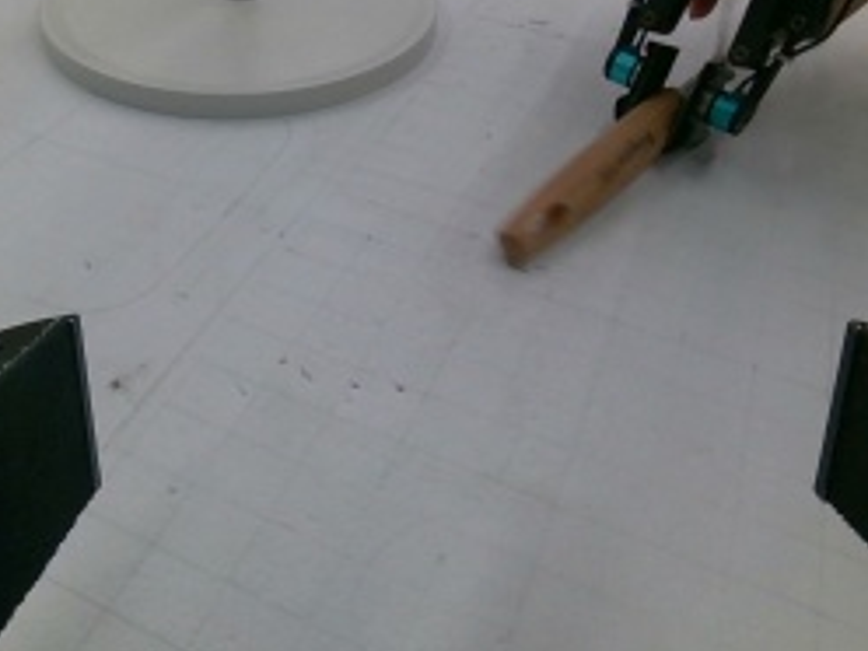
1. At what distance from the camera does the wooden handle appear? Tell me briefly.
Depth: 30.2 cm.
2. Find the true width of the wooden handle. Tell me briefly.
2.2 cm wide.
